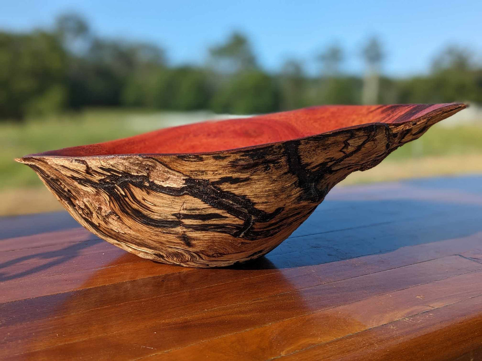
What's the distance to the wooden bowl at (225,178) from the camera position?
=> 0.508 m
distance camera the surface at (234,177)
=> 0.509 m
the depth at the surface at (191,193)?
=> 0.514 m
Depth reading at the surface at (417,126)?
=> 0.540 m
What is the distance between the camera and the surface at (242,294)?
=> 0.549 m
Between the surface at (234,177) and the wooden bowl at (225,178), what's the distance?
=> 0.007 m
